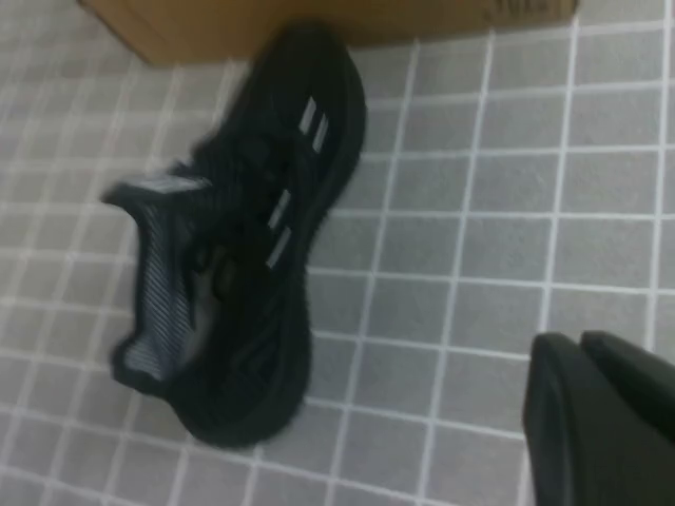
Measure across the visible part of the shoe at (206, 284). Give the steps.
Actual size ≈ 23.9 cm
Endpoints: (177, 413), (258, 58)
Apparent size = √((258 − 177)² + (413 − 58)²) = 364 px
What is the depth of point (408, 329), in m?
0.351
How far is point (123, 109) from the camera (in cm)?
51.2
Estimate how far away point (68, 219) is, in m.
0.491
